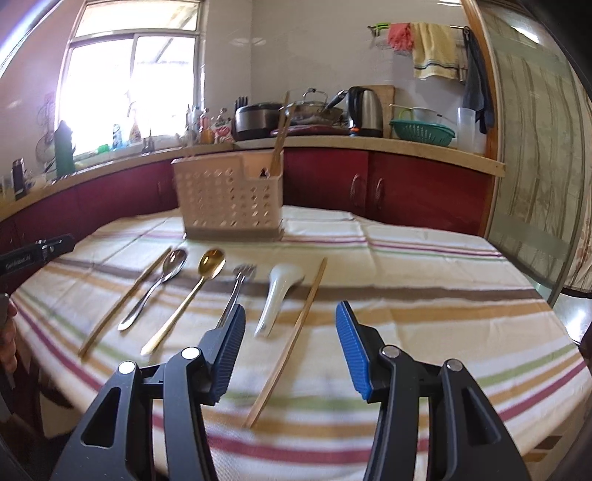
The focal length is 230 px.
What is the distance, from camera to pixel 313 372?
0.158 meters

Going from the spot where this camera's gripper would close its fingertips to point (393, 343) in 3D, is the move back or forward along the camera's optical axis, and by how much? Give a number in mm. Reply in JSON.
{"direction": "forward", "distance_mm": 47}

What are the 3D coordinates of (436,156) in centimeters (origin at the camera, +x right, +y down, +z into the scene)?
(39.0, -25.7, 46.9)

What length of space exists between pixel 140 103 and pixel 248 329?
1.438 meters

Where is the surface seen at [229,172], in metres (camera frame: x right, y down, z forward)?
(-0.090, -0.122, 0.321)

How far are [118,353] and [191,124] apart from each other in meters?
1.528

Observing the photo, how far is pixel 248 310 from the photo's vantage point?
0.733 ft

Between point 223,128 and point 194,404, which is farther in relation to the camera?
point 223,128

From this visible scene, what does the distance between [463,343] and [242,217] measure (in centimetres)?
34.4

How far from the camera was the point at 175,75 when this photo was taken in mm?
1142

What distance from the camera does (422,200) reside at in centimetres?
56.5

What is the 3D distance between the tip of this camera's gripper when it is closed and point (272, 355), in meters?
0.067

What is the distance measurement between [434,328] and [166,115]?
1.805 meters

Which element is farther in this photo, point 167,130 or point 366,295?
point 167,130

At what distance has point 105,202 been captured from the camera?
0.656 meters

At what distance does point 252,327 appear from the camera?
0.668ft

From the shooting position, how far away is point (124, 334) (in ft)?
0.583

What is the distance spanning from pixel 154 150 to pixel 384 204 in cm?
140.5

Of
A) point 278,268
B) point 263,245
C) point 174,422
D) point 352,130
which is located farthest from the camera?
point 352,130

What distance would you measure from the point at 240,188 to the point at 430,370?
0.329 meters

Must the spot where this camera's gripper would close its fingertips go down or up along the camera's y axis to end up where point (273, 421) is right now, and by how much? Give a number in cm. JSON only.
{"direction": "down", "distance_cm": 7.5}

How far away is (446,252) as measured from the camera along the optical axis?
32.9 cm

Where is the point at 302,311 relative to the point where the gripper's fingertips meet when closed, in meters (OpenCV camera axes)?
(0.013, 0.022, 0.092)

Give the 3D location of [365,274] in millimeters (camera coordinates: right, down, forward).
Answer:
(97, 27, 278)

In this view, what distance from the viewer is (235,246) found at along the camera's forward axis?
1.174 feet

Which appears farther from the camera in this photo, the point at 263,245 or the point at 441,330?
the point at 263,245

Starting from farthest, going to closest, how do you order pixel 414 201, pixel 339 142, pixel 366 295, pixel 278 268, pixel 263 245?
pixel 339 142, pixel 414 201, pixel 263 245, pixel 278 268, pixel 366 295
